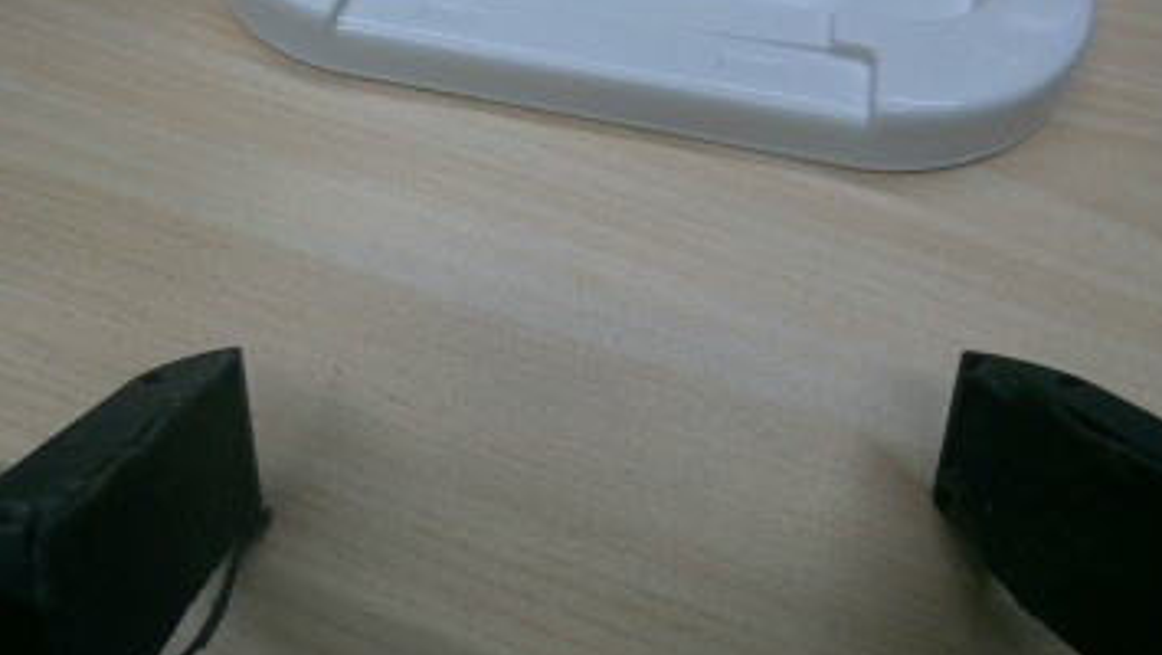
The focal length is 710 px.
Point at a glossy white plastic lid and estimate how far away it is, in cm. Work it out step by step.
Pixel: (852, 50)
Edge pixels: (289, 52), (1078, 52)
Size in the image = 1078 - 289 = 789 px
Actual size ~ 13.9 cm
Distance from the camera = focal length * actual size / size in the image = 710 * 13.9 / 789 = 12.5 cm
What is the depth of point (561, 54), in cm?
12.3
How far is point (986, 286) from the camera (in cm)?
11.3
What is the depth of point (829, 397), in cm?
10.4
